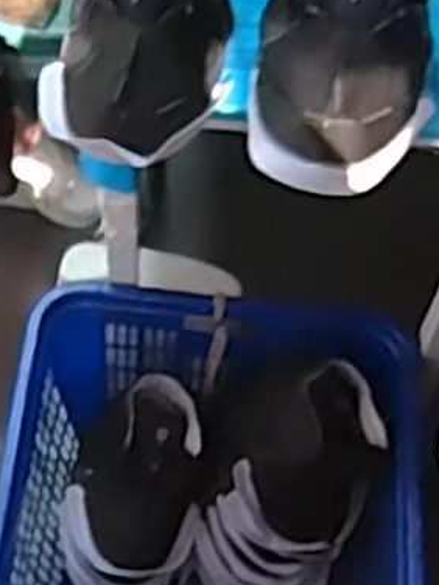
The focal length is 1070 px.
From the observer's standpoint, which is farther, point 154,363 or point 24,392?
point 154,363

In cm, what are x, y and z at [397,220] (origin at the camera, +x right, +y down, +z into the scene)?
(26.8, -10.9, 165.0)

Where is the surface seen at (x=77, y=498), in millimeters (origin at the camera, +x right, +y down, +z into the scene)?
(-203, 294, 1497)

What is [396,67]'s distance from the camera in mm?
1055

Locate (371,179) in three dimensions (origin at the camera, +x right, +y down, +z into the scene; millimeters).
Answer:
(147, -110, 1068)

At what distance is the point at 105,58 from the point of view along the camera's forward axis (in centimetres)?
107.7

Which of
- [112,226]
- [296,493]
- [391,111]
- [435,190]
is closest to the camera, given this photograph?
[391,111]

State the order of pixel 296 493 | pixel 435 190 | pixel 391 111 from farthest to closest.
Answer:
pixel 435 190 → pixel 296 493 → pixel 391 111

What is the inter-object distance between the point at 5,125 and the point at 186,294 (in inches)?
13.67

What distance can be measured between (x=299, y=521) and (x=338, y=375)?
209 millimetres

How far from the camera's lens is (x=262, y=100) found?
3.620 feet

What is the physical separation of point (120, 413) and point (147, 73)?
581 millimetres

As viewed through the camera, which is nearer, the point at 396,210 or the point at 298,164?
the point at 298,164

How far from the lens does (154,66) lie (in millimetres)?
1053

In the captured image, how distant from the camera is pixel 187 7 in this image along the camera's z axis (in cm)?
105.4

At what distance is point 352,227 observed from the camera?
168.2 centimetres

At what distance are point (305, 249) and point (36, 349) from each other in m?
0.53

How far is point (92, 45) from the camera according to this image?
108.4cm

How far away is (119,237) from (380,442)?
42.4cm

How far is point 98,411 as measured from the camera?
5.125 ft

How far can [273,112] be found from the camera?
3.567 ft

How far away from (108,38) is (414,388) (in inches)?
24.22
